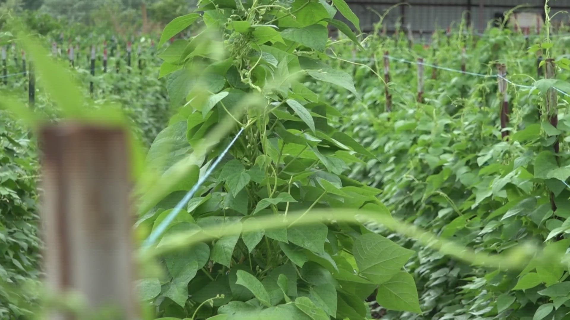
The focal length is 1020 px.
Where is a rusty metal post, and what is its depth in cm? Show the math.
Pixel: (552, 113)
Edges: (550, 58), (555, 210)
Size in the image = √((555 - 550)² + (210 - 58)²) = 152 px
Real size ≈ 70.0 cm
Depth = focal length · real size / size in the image = 1020 · 70.0 / 152 = 469.7 cm
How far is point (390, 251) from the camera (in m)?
3.465
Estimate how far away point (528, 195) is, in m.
4.804
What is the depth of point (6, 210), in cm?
527.2
